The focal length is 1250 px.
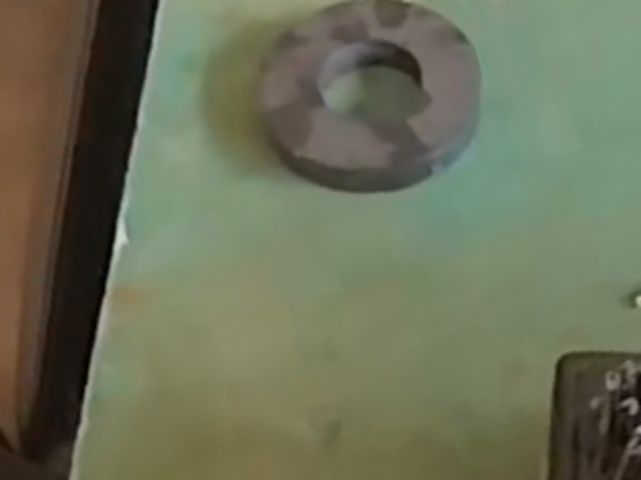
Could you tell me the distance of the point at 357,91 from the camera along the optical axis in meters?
0.565

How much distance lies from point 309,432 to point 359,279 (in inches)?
2.64

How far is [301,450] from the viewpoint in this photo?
473 millimetres

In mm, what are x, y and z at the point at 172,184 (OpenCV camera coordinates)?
(-62, -24, 541)

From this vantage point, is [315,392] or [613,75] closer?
[315,392]

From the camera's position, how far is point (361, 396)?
0.484 m

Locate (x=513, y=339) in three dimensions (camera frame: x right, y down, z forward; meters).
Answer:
(0.075, 0.039, 0.490)

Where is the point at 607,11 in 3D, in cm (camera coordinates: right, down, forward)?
(13.7, -10.9, 58.4)

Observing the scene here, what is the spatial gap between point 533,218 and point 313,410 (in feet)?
0.397

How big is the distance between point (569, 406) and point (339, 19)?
9.82 inches

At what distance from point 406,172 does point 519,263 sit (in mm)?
61

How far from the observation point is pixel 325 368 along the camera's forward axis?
49.0 cm

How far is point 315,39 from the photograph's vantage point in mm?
566

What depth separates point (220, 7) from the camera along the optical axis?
0.599 metres

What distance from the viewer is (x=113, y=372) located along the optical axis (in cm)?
49.0

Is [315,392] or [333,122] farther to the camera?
[333,122]

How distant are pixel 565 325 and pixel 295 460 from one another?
0.381ft

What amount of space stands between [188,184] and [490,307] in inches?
5.43

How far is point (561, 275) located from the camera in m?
0.502

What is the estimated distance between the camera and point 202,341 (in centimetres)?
49.3
